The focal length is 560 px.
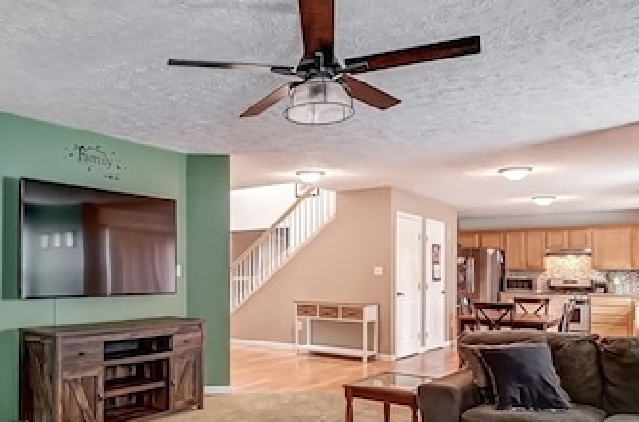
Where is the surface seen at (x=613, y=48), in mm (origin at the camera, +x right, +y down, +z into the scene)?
(1565, -851, 3405)

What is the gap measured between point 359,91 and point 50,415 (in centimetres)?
310

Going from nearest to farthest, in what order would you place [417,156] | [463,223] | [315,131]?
[315,131] < [417,156] < [463,223]

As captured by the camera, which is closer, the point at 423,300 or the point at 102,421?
the point at 102,421

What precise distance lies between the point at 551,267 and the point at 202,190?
7902 mm

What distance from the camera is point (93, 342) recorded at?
4.02 metres

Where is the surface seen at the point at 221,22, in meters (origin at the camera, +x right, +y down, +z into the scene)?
(-0.49, -0.90, 2.80)

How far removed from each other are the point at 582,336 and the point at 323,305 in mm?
4842

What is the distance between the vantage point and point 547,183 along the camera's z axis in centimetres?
788

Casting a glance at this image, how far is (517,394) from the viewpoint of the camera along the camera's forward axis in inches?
128

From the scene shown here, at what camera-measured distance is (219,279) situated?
5.71 meters

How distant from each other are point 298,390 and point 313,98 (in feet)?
12.7

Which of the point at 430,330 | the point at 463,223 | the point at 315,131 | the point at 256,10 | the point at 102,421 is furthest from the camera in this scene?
the point at 463,223

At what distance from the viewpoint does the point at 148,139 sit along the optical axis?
16.6 feet

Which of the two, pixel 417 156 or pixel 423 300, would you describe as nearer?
pixel 417 156

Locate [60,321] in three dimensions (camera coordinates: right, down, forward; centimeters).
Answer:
(-218, 92, 439)

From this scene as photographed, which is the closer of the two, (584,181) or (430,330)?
(584,181)

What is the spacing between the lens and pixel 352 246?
8421 millimetres

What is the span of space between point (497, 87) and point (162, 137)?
2.77 m

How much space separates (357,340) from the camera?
8.22 m

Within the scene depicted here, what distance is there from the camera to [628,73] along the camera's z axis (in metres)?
3.82

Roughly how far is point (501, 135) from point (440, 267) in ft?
15.9

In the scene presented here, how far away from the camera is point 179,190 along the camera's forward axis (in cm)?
564
